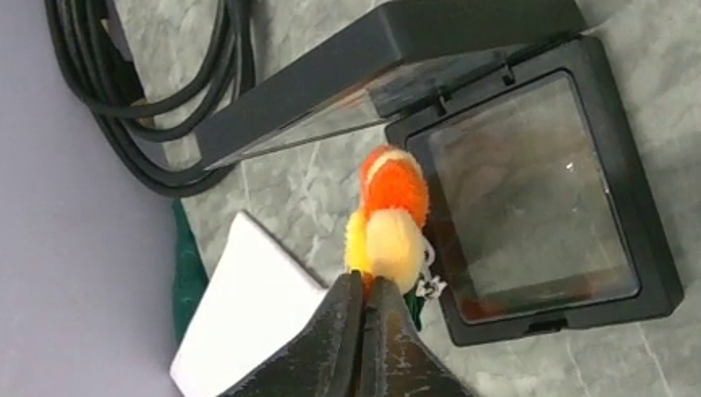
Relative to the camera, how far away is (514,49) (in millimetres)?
153

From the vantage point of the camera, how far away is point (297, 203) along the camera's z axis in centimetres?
26.0

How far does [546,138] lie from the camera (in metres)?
0.179

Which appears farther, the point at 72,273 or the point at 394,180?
the point at 72,273

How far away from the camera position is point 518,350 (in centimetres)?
20.0

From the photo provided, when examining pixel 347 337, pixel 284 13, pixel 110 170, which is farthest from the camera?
pixel 110 170

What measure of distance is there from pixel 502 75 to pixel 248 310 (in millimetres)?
152

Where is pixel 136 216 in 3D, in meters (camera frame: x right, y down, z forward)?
(-0.102, 0.009, 0.344)

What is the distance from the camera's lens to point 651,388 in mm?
173

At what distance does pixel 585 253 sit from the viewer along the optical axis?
175 mm

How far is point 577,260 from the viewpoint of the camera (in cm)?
17.8

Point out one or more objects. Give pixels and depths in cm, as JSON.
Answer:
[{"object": "brooch", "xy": [389, 219], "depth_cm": 14.6}, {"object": "white card", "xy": [243, 328], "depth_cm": 28.6}, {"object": "open black box", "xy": [535, 196], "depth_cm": 18.5}]

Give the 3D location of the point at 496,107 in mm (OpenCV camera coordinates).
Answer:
(40, -25, 189)

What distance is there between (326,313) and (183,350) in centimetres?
21.7

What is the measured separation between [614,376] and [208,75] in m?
0.186

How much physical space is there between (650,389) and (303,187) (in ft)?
0.446

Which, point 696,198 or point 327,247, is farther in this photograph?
point 327,247

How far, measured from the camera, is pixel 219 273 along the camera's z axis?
29.7 centimetres
